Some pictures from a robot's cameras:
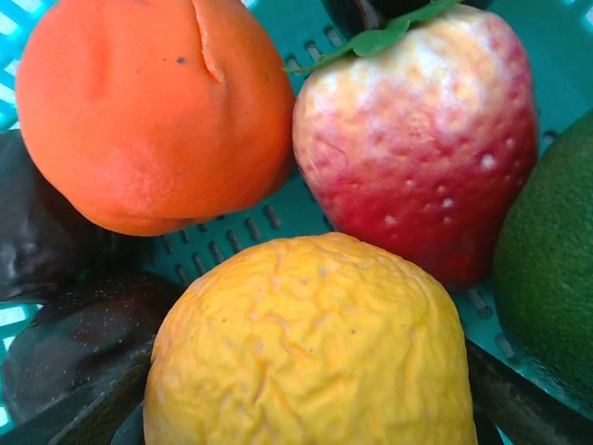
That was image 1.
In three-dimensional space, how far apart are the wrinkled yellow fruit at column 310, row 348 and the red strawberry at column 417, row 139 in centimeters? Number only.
4.6

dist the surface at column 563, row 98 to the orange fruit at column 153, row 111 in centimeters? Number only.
11.3

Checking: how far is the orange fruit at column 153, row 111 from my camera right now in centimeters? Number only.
8.0

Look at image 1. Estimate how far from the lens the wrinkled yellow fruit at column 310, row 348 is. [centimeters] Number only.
6.2

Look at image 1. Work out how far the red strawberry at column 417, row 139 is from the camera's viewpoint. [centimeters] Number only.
7.5

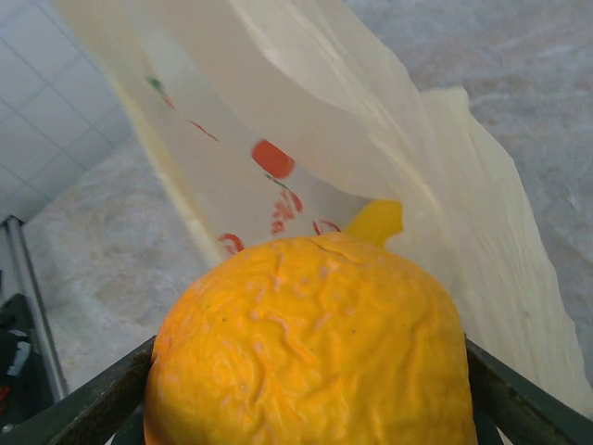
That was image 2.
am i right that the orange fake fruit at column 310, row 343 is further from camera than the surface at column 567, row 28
Nope.

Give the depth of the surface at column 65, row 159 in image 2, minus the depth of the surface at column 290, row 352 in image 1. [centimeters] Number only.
56.4

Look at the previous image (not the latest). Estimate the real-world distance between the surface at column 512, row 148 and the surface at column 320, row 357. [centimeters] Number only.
5.9

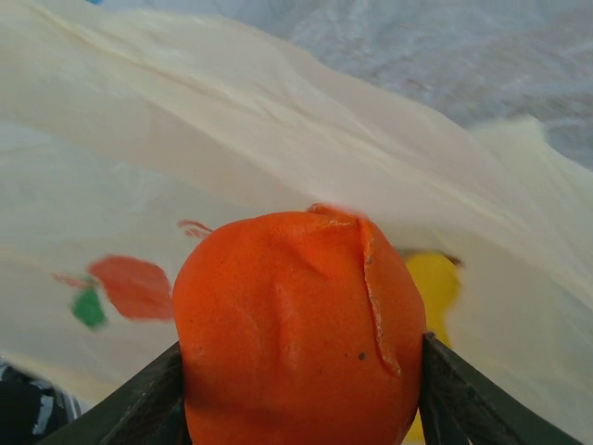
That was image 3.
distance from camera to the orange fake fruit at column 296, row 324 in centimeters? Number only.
7.7

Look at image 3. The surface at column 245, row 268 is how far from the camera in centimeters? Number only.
8.3

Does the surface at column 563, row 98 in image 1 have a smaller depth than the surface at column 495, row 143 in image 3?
Yep.

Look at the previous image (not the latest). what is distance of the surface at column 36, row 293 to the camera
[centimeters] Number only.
46.6

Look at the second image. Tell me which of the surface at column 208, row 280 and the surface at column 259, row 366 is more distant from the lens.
surface at column 208, row 280

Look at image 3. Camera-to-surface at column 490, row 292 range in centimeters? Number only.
25.6

